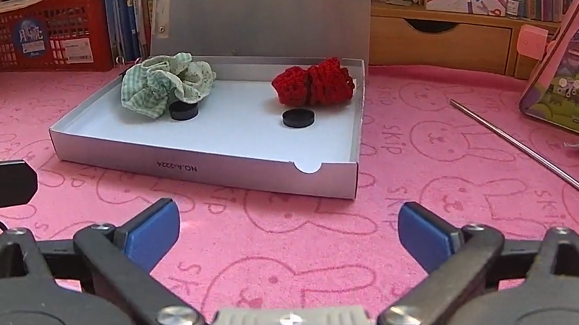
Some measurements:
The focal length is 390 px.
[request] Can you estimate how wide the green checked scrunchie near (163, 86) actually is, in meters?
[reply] 0.057 meters.
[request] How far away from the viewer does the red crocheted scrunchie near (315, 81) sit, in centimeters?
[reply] 41.9 centimeters.
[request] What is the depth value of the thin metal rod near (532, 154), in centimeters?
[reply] 33.0 centimeters.
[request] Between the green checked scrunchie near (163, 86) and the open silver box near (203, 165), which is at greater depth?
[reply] The green checked scrunchie.
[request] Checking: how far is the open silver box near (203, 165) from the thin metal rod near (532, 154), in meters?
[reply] 0.309 meters.
